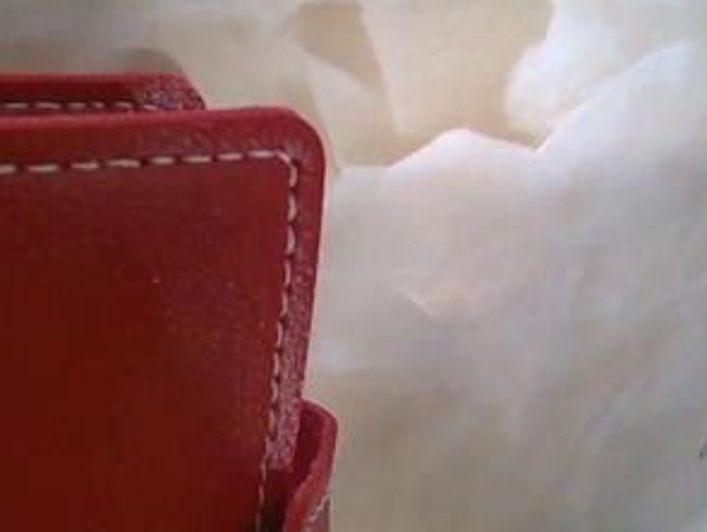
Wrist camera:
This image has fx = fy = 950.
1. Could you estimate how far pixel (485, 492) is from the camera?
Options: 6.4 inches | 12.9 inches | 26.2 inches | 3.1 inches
6.4 inches
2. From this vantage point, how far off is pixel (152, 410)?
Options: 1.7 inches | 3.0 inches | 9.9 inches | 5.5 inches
3.0 inches
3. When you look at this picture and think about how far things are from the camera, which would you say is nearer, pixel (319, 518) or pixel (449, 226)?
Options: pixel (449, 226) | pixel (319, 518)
pixel (319, 518)
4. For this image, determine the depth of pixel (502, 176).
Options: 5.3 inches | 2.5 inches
5.3 inches
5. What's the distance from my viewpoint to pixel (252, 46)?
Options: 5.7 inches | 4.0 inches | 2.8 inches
4.0 inches
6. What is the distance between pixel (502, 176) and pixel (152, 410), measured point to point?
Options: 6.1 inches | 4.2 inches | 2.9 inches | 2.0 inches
2.9 inches
